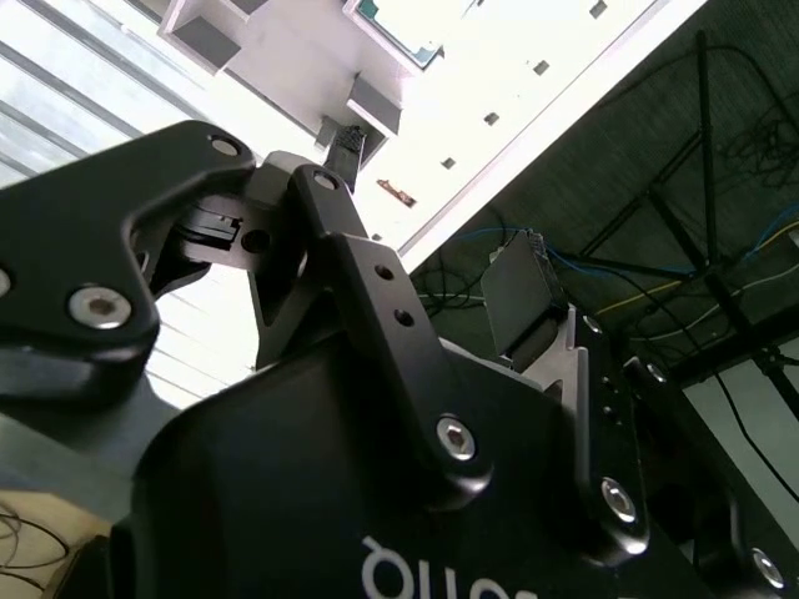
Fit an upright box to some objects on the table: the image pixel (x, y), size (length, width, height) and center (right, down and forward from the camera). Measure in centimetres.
gray block: [201, 36]; [2.7, 0.6, 3.8]; [-10.2, -14.3, 26.7] cm
gray block: [377, 110]; [3.2, 0.7, 4.7]; [-1.3, -11.3, 28.2] cm

